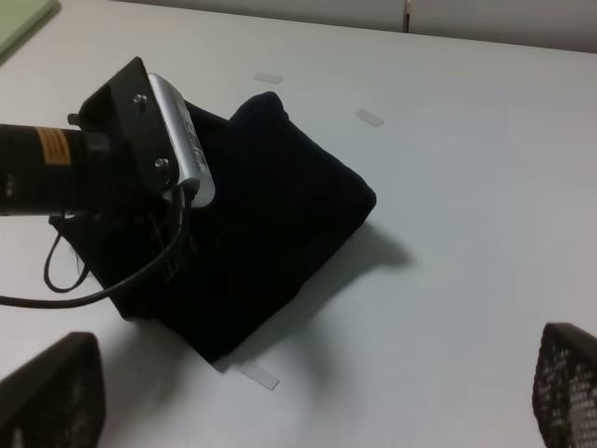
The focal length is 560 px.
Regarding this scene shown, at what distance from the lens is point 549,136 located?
1.795ft

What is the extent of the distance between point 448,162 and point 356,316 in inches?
7.55

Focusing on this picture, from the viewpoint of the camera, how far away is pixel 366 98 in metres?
0.61

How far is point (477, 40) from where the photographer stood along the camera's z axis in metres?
0.68

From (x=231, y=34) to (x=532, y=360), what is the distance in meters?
0.52

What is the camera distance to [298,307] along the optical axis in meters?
0.44

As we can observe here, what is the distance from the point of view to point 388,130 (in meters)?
0.57

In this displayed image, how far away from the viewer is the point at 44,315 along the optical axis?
0.45 meters

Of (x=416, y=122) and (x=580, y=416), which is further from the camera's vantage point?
(x=416, y=122)

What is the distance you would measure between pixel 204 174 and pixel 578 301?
30.6cm

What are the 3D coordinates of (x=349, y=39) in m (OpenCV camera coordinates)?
(0.064, -0.227, 0.682)

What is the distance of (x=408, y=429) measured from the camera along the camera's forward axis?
374 mm

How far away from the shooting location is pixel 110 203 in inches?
12.43

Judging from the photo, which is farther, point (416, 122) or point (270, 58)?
point (270, 58)

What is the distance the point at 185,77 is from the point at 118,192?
37.9cm

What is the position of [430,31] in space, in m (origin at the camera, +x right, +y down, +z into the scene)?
(0.162, -0.237, 0.685)

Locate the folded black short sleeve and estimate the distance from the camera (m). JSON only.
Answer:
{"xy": [279, 224], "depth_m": 0.426}

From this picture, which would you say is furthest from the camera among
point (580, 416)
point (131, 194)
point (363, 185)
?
point (363, 185)
